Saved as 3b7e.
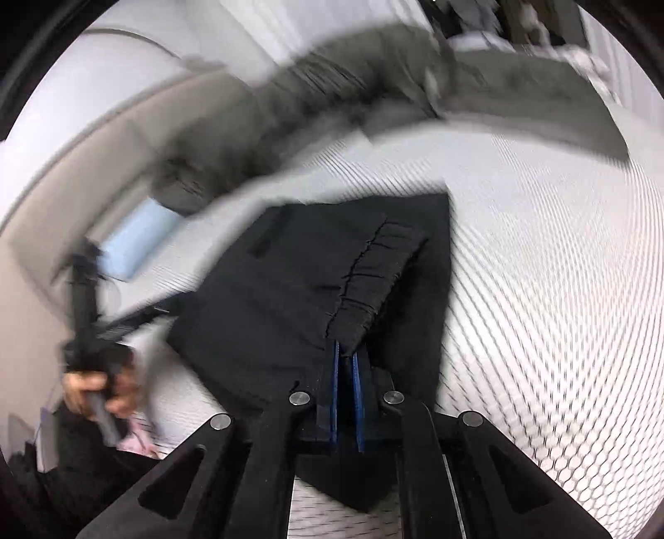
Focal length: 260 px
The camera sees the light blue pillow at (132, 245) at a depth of 62.5 centimeters.
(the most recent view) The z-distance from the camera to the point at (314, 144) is 54.1 centimeters.
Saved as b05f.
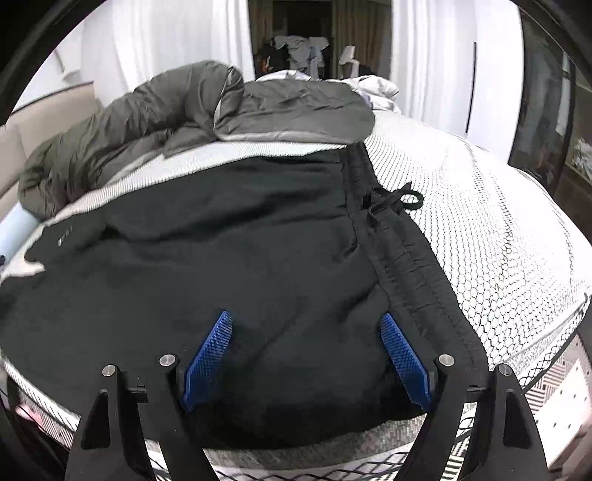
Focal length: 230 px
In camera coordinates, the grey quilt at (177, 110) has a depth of 59.9 centimeters.
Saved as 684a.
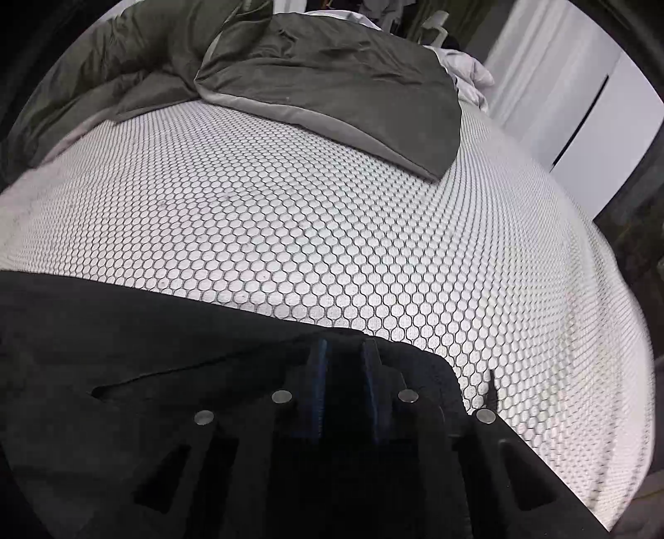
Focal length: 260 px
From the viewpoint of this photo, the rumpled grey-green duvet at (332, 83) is 31.5 centimeters away.
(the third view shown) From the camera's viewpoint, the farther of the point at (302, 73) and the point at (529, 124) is the point at (529, 124).
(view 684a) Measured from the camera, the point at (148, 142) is 21.9 centimeters away.
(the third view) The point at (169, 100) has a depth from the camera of 29.2 centimeters.
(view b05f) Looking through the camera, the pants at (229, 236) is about 20.3 centimeters away.
